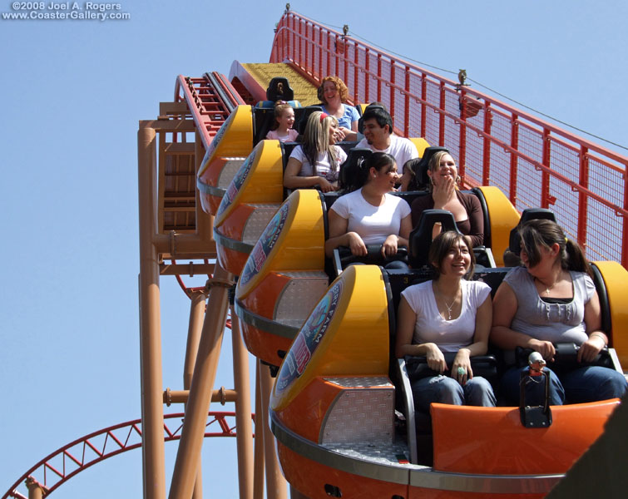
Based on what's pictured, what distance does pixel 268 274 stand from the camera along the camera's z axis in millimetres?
9125

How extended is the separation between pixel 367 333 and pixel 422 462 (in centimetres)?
60

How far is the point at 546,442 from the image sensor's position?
18.8ft

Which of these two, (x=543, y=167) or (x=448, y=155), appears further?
(x=543, y=167)

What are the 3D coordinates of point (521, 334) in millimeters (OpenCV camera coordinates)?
(728, 299, 6648)

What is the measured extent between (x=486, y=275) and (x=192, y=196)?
50.8 ft

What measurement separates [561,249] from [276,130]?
22.4 ft

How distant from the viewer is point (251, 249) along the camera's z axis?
11.2 metres

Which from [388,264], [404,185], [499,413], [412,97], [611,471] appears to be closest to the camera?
[611,471]

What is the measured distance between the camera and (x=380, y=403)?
20.8ft

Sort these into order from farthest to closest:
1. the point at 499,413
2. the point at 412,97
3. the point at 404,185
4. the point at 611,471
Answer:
the point at 412,97
the point at 404,185
the point at 499,413
the point at 611,471

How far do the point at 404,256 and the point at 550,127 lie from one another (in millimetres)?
2843

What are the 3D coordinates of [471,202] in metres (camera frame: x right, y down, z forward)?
(0.78, -0.23, 9.41)

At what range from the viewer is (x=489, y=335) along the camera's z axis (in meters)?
6.87

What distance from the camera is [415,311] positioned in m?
6.70

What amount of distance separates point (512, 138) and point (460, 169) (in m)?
2.17

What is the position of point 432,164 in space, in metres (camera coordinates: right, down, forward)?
(0.56, -0.40, 8.97)

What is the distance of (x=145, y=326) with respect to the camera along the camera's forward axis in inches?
663

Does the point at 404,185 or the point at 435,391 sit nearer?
the point at 435,391

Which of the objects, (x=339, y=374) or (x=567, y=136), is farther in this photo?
(x=567, y=136)

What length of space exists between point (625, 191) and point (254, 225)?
2.56 m

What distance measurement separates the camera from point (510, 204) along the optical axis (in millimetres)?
9617

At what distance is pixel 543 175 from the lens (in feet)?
37.9
